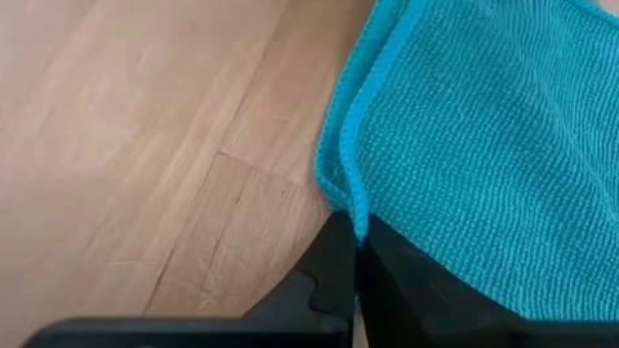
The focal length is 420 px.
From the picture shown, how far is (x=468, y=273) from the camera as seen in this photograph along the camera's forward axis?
112 mm

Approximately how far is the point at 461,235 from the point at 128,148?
0.297 ft

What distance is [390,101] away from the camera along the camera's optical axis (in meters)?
0.125

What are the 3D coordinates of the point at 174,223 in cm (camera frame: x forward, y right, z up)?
(10.1, -3.3, -1.2)

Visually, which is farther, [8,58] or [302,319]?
[8,58]

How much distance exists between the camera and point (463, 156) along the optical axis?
12.5cm

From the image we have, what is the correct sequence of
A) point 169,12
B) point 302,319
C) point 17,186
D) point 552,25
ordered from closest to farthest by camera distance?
point 302,319 < point 17,186 < point 169,12 < point 552,25

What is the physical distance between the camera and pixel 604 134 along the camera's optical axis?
5.65 inches

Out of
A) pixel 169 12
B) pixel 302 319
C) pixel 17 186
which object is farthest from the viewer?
pixel 169 12

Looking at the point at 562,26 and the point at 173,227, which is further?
the point at 562,26

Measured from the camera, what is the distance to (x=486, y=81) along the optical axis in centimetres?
13.6

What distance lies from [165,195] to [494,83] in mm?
108

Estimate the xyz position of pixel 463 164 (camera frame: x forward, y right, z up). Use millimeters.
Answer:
(124, 46, 3)

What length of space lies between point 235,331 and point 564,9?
177mm

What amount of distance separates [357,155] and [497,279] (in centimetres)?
5.1

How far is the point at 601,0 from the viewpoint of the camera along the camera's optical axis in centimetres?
17.1

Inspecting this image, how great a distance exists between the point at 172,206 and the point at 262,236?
0.023 meters

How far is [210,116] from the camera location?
4.39 inches

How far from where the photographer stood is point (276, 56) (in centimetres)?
12.3

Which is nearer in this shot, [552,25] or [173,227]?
[173,227]

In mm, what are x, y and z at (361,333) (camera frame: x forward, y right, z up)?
(85, 11, -32)

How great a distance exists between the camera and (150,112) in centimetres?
10.7
